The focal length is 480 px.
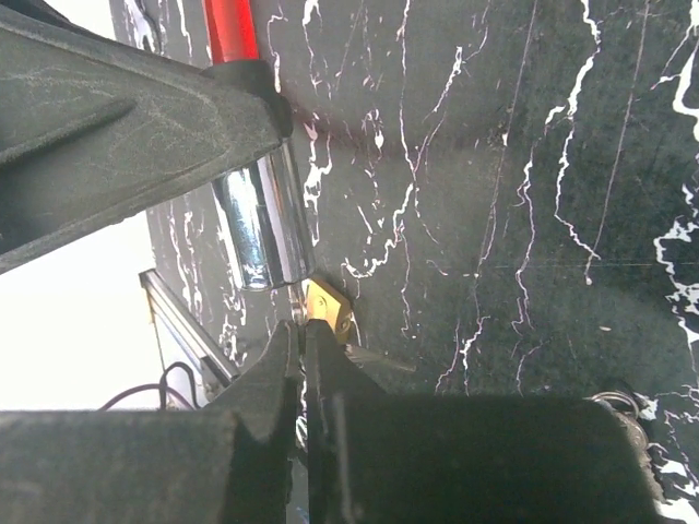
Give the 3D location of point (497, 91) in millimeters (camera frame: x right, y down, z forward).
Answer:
(54, -63, 178)

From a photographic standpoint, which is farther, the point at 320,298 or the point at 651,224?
the point at 320,298

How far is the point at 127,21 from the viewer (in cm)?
46.5

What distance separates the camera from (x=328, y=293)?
29.2cm

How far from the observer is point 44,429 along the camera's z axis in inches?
1.23

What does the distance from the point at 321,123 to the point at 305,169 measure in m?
0.035

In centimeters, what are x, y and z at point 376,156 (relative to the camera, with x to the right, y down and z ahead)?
(1.3, -5.2, 23.8)

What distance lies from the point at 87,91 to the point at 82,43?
0.034 ft

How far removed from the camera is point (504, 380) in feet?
0.702

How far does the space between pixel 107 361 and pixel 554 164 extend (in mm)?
762

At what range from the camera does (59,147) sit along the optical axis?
0.356 feet

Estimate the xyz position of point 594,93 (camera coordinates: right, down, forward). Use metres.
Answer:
(0.076, -0.053, 0.153)

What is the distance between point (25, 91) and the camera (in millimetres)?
105

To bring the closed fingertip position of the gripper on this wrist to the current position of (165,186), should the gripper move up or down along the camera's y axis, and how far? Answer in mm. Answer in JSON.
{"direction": "up", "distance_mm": 39}

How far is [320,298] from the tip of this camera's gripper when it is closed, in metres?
0.147

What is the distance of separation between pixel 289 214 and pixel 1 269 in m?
0.071

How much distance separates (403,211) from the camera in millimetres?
234

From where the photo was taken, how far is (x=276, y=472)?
4.9 cm

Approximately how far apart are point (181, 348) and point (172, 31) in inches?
16.92

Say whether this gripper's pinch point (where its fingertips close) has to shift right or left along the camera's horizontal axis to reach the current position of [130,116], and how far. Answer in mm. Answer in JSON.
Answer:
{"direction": "left", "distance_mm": 39}

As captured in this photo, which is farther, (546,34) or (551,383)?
(551,383)

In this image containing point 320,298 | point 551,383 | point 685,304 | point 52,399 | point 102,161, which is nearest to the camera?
point 102,161

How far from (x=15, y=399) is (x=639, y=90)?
0.821m

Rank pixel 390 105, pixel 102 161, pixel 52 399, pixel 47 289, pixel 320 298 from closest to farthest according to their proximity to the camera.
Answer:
pixel 102 161, pixel 390 105, pixel 320 298, pixel 47 289, pixel 52 399

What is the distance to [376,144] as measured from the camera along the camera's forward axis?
23.5cm

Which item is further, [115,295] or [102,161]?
[115,295]

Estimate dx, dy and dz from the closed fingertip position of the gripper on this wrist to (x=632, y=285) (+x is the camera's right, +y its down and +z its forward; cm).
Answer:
(10.6, -1.3, 1.2)
